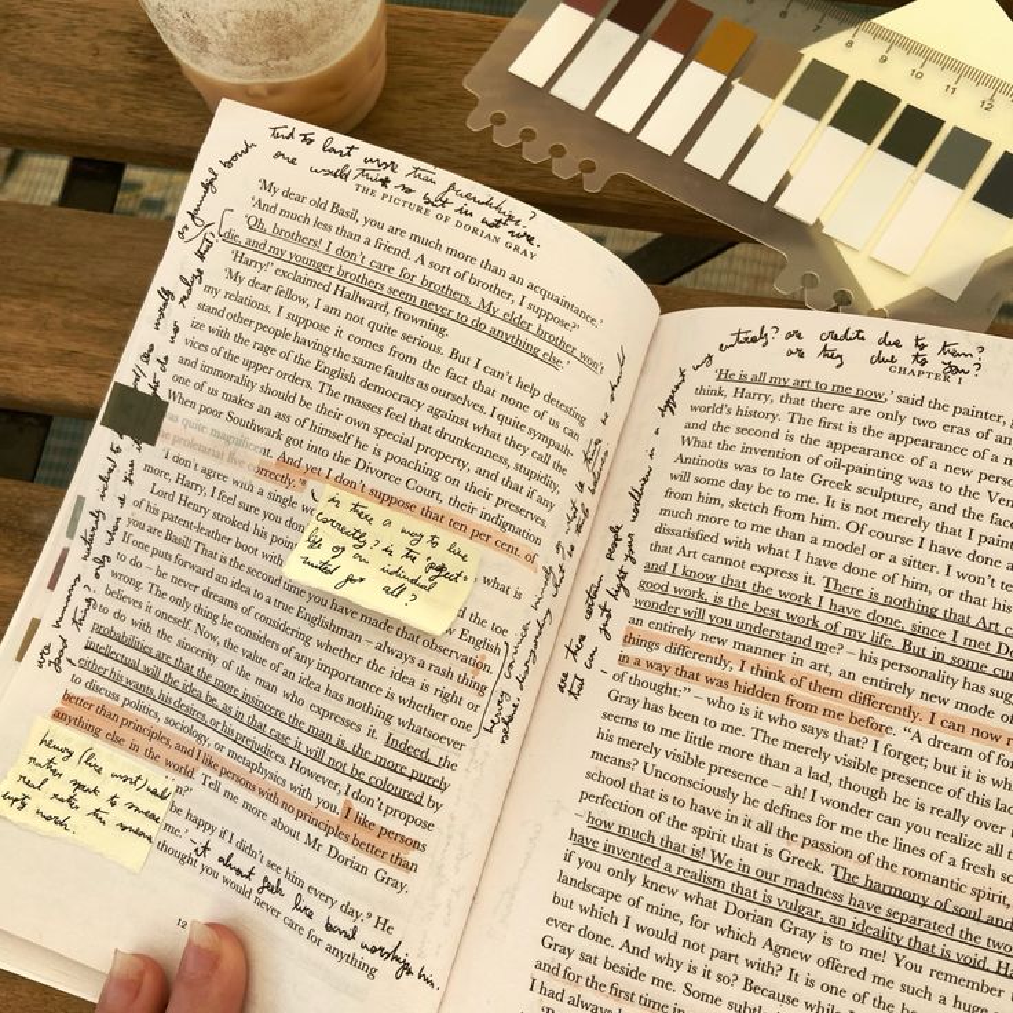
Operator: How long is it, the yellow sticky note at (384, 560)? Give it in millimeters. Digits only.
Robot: 48
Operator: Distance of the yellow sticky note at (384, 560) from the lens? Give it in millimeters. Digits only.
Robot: 414
